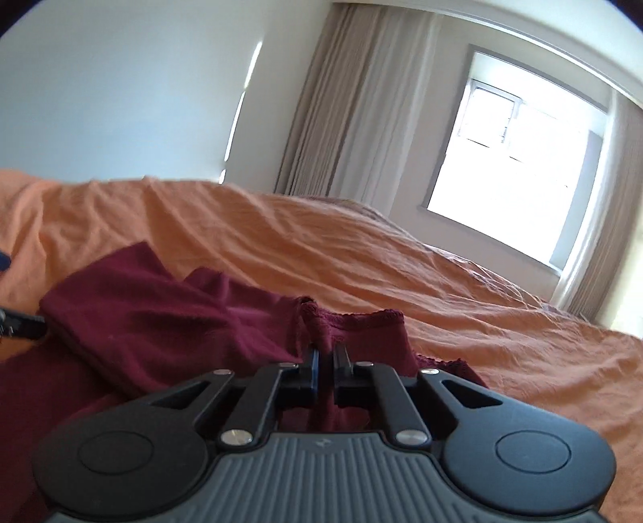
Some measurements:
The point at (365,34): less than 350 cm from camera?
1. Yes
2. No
1. Yes
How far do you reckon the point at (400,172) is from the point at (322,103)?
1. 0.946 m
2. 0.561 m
1. 0.946 m
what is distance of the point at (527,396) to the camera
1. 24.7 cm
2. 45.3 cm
1. 24.7 cm
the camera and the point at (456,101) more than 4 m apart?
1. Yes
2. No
2. No
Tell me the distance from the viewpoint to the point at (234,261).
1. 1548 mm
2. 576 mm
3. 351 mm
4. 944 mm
3. 351 mm
